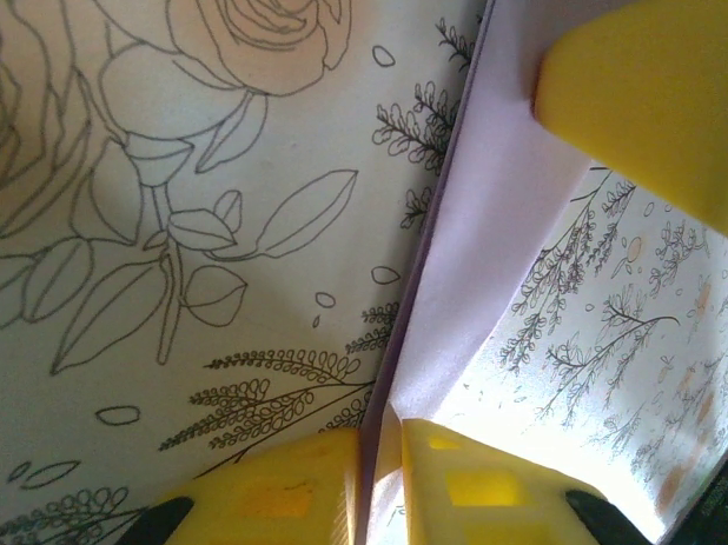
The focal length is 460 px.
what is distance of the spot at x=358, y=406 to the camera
The spot at x=358, y=406 sits 91mm from the camera.
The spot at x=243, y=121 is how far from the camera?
The depth of the spot at x=243, y=121 is 62mm.
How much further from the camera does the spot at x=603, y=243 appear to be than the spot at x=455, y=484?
In this image, the spot at x=603, y=243 is behind the spot at x=455, y=484 by roughly 64mm.
